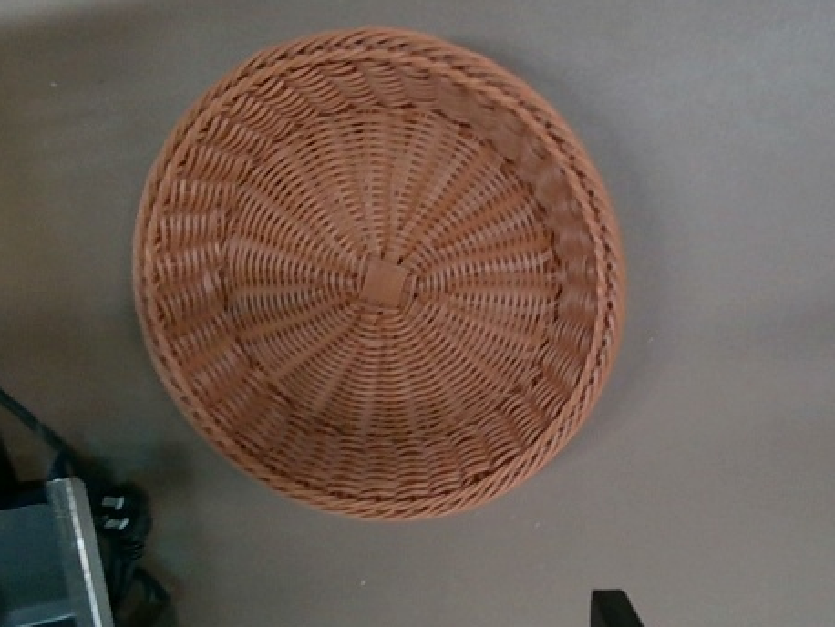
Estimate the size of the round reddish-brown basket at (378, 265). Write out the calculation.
Real size: about 28.5 cm
Edge pixels: (135, 274), (622, 274)
Apparent size = 622 - 135 = 487 px
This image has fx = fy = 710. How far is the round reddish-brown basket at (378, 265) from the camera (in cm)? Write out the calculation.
Distance = focal length * real size / apparent size = 710 * 28.5 / 487 = 41.6 cm
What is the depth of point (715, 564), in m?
0.515
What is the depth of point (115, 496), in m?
0.491
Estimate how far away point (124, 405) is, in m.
0.499
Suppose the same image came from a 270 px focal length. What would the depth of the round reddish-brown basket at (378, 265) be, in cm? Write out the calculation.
Distance = focal length * real size / apparent size = 270 * 28.5 / 487 = 15.8 cm
